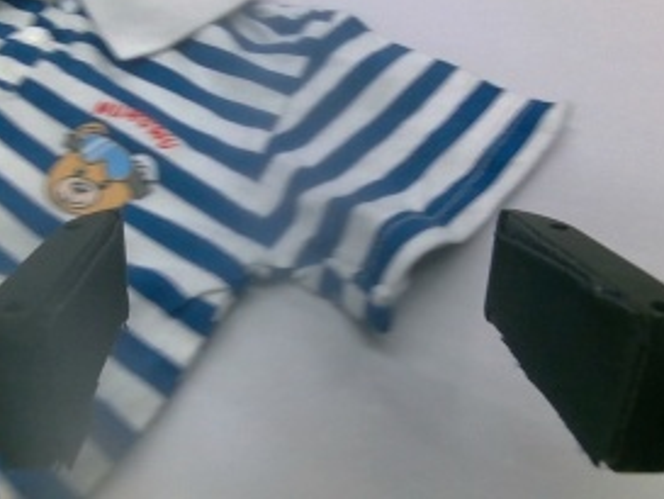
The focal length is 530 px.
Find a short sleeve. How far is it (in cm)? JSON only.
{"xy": [409, 142], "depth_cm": 18.2}
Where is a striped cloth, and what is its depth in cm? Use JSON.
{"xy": [329, 152], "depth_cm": 17.9}
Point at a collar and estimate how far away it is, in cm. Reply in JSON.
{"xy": [154, 1], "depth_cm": 21.4}
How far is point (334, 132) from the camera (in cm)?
18.5
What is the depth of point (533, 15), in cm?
21.9
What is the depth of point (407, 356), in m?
0.142
